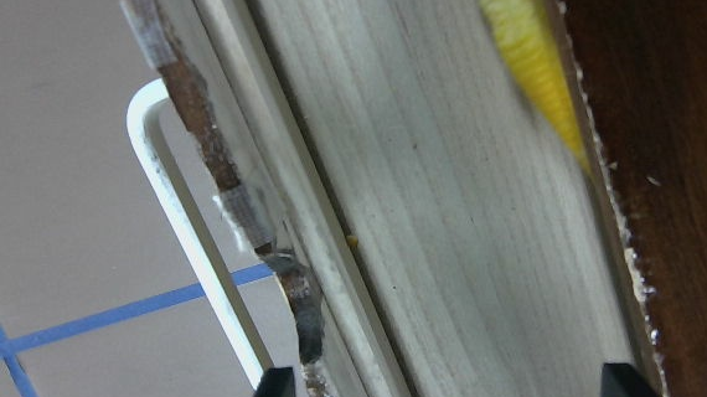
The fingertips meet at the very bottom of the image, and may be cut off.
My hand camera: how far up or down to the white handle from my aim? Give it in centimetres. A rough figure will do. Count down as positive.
-7

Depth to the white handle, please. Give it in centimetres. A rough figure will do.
21

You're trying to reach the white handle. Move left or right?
left

